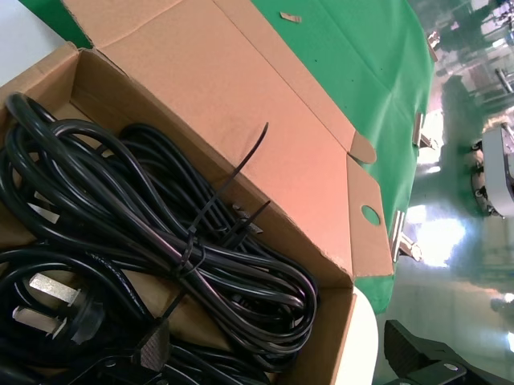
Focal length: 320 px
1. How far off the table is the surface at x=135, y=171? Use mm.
approx. 57 mm
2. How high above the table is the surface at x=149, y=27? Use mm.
approx. 38 mm
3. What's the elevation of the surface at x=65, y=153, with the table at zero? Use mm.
approx. 72 mm
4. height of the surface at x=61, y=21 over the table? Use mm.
approx. 0 mm
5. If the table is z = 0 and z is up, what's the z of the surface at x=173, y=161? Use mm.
approx. 41 mm
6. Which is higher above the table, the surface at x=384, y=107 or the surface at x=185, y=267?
the surface at x=185, y=267
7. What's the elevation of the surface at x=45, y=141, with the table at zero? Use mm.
approx. 72 mm
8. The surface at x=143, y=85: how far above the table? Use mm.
approx. 55 mm
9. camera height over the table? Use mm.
approx. 216 mm
